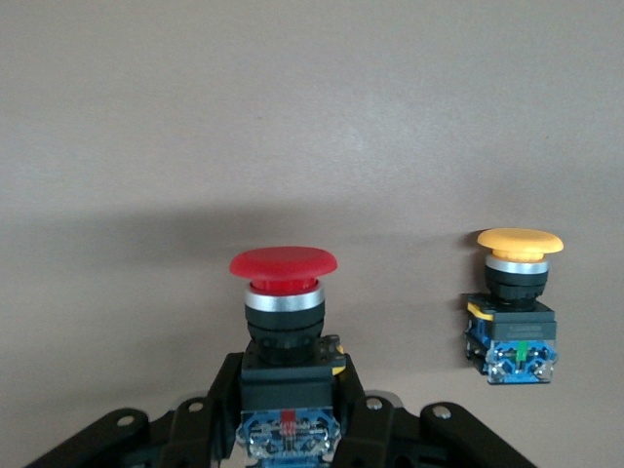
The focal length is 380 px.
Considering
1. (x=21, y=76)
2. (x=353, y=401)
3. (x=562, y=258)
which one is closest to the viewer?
(x=353, y=401)

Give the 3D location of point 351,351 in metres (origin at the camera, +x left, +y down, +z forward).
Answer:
(-0.021, 0.065, 0.211)

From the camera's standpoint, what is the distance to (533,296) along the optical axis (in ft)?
0.60

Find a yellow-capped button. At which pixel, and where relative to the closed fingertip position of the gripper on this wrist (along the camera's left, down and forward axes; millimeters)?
[516,307], offset (-111, -24, 22)

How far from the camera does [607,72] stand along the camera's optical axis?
196 millimetres

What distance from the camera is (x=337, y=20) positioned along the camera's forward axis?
0.19 metres

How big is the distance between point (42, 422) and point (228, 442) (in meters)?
0.15

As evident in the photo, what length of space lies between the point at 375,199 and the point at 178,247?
10.8cm

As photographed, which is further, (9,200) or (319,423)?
(9,200)

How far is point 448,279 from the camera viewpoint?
208mm

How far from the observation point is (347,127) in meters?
0.20

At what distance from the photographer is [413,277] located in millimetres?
207

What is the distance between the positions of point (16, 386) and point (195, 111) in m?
0.18

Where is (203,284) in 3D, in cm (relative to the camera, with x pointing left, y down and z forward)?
(6.0, 2.6, 20.3)

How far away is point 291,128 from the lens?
19.4 centimetres

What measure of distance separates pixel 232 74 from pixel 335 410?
0.16 meters

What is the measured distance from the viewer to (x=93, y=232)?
197mm

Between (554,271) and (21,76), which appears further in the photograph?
(554,271)
